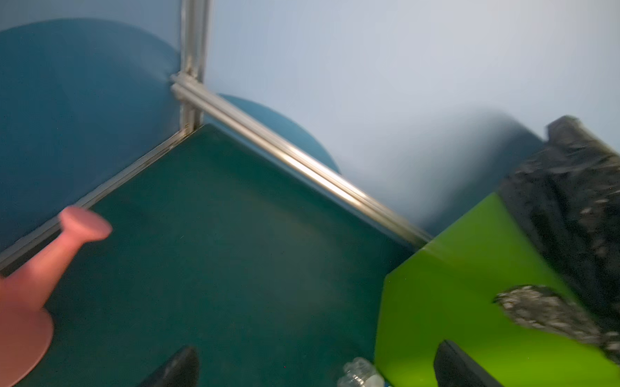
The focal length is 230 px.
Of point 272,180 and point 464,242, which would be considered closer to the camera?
point 464,242

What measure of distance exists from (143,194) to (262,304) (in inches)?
10.62

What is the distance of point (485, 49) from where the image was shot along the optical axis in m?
0.33

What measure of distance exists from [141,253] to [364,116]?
1.404 ft

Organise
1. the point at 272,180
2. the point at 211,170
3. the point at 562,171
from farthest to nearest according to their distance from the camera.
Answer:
the point at 272,180 > the point at 211,170 > the point at 562,171

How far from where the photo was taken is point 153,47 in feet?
1.33

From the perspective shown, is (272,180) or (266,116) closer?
(266,116)

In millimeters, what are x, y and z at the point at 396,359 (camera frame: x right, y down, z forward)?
(137, 246, 348)

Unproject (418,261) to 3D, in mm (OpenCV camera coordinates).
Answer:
(204, 121, 430)

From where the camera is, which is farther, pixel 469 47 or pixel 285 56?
pixel 285 56

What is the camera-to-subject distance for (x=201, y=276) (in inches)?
14.27

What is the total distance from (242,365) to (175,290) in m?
0.14

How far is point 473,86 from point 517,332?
31.2cm

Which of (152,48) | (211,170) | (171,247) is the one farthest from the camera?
(211,170)

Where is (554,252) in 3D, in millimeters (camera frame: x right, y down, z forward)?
(234, 53, 215)

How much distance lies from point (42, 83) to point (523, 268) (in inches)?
22.44

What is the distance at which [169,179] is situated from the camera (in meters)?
0.45

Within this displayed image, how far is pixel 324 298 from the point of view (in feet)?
1.38

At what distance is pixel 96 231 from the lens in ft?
0.81

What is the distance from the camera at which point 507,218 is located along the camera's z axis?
296 millimetres

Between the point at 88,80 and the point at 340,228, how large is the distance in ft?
1.57

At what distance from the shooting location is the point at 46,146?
1.029ft

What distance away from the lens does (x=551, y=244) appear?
0.723 ft
